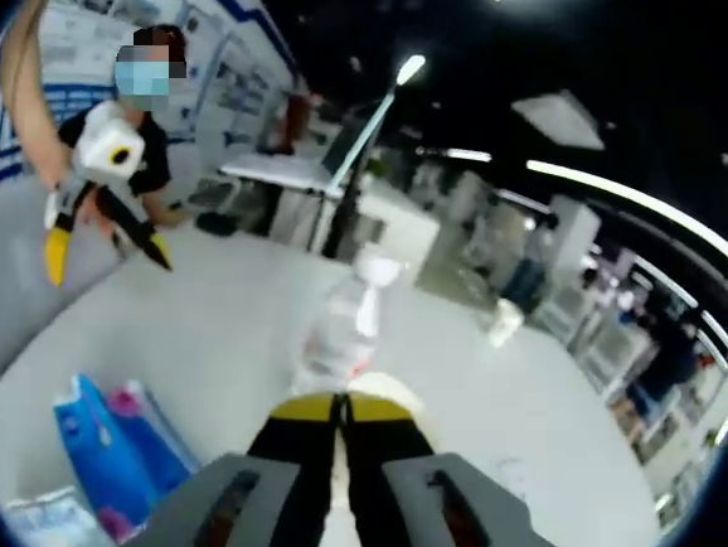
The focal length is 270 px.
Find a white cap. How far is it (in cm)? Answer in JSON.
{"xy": [377, 269], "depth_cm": 18.5}
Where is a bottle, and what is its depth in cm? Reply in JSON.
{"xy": [343, 340], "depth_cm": 19.7}
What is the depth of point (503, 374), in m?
0.422
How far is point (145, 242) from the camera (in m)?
0.255
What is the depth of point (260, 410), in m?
0.228
